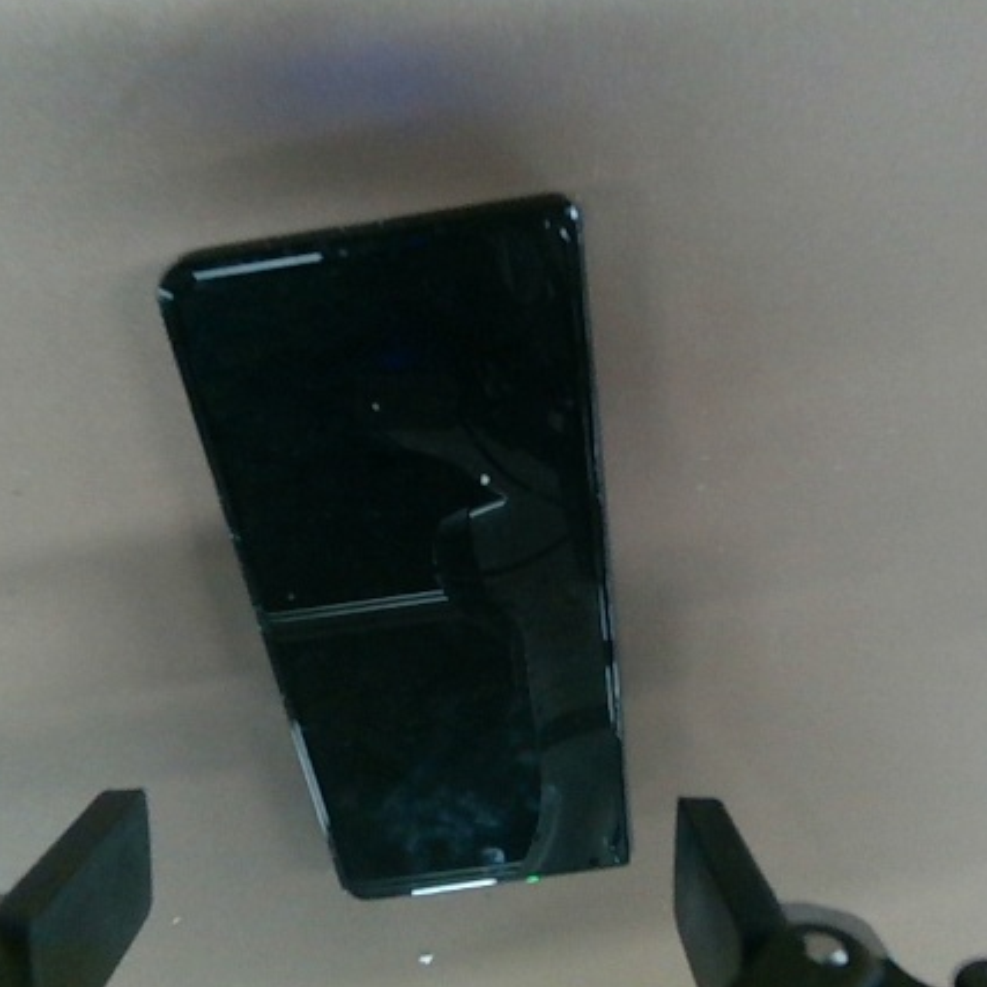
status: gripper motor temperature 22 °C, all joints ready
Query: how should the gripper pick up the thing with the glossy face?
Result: gently, by its long side edges
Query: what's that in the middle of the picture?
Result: it looks like a black phone lying flat.
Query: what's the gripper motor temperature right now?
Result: the gripper motor is at 22 °C.
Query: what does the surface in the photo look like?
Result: plain, brownish-grey and flat
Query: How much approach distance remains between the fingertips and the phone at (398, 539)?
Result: 0.4 inches
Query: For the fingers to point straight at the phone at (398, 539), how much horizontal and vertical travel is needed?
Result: left by 0.2 inches, then up by 2.0 inches
